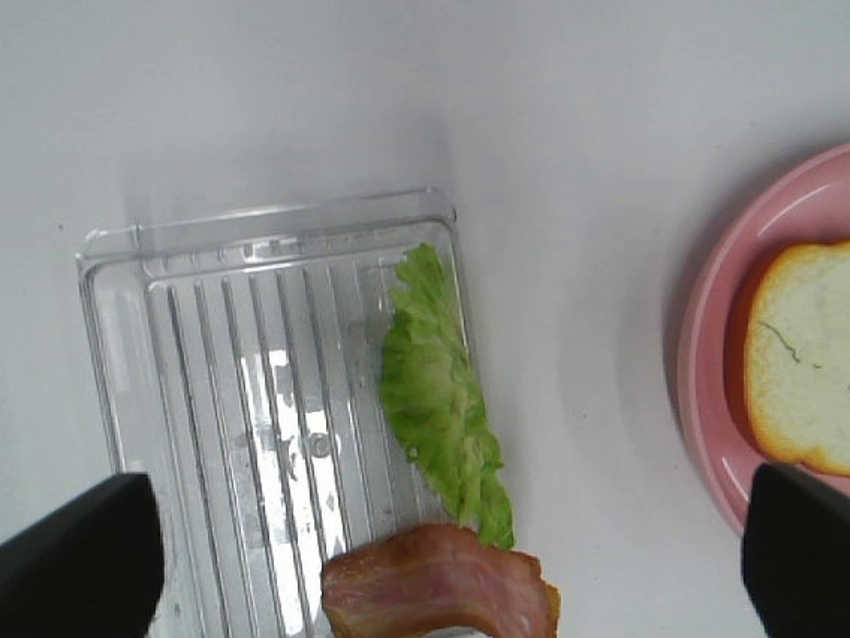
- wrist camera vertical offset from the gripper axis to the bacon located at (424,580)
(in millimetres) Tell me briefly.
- Approximately 138 millimeters down.
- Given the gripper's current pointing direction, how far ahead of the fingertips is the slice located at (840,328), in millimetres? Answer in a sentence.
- I'd say 183 millimeters.
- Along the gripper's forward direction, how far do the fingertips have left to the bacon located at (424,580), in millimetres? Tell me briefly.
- Roughly 152 millimeters ahead of the tips.
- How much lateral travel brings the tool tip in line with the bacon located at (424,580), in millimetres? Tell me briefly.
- Around 10 millimeters left.
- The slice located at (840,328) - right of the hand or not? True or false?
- True.
